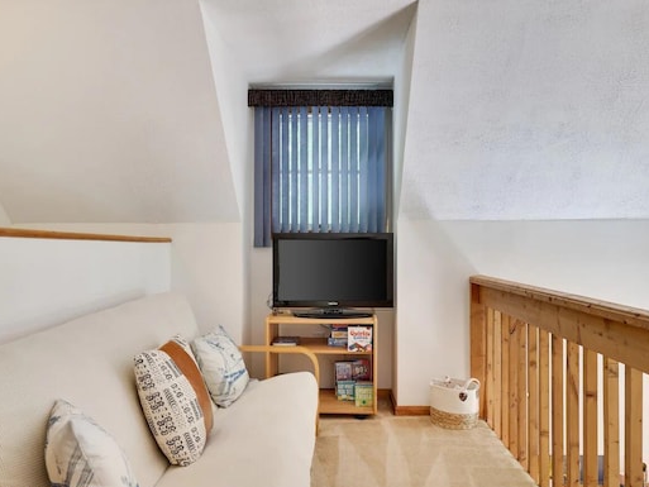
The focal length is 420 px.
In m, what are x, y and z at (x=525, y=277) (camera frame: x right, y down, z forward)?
(1.36, 0.23, 2.82)

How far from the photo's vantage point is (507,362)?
237 cm

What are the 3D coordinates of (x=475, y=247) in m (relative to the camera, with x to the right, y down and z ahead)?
(1.02, 0.03, 2.85)

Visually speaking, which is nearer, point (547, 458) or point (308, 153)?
point (547, 458)

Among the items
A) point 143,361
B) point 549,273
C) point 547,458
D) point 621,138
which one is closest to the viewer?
point 143,361

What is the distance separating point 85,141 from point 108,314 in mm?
1357

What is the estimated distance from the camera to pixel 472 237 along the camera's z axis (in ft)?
9.34

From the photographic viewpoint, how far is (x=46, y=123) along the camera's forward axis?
252 centimetres

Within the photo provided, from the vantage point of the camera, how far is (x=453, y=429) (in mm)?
2551

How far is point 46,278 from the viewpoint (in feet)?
5.59

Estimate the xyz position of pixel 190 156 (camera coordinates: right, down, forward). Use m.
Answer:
(-0.82, -0.54, 2.64)

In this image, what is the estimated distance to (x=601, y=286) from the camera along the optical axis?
2802 millimetres

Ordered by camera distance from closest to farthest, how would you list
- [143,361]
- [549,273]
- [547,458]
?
[143,361] → [547,458] → [549,273]

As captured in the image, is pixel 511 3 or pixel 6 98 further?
pixel 6 98

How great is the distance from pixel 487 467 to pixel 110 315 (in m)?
1.94

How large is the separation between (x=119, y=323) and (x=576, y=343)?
1798 millimetres

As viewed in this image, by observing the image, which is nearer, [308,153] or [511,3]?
[511,3]

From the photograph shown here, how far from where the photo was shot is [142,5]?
82.9 inches

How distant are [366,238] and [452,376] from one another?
1099 millimetres

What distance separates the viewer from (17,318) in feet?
4.99

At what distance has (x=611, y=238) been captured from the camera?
280cm

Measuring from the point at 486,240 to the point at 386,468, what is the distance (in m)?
1.57

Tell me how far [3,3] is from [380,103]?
2.18 metres
